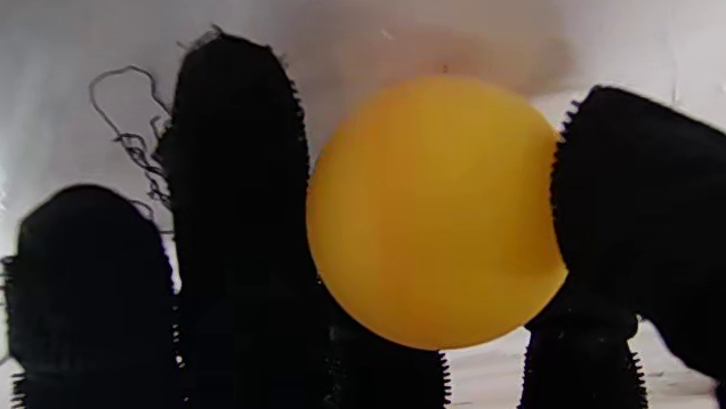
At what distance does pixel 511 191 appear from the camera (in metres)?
0.088

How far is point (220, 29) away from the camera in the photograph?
9.3cm

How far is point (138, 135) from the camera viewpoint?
0.115 metres

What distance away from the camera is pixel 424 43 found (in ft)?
0.308

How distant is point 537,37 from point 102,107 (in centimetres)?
7.2

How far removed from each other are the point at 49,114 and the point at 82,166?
0.049ft

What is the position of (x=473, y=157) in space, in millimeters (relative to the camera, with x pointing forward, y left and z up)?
(88, -16, 7)

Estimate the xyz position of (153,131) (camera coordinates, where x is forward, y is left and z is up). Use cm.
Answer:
(11.4, 3.8, 1.3)

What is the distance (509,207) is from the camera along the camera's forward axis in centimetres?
8.8

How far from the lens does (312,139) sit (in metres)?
0.113

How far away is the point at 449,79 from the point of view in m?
0.093

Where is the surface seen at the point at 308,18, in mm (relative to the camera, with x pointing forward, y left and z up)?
(91, 8, 26)

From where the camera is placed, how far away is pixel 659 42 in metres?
0.091

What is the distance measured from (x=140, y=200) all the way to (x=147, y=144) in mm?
20

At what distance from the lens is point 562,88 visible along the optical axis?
0.100 metres

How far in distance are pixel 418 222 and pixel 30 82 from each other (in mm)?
68

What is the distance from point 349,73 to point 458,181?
0.026 m
